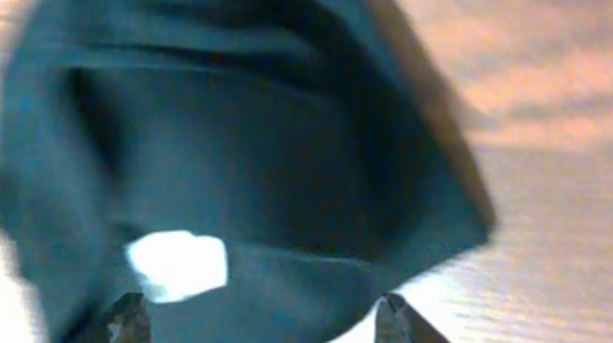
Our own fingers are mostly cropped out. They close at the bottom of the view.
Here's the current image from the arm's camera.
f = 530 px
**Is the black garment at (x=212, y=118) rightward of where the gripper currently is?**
No.

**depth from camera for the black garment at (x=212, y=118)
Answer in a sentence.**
The camera is separated from the black garment at (x=212, y=118) by 19.7 centimeters.

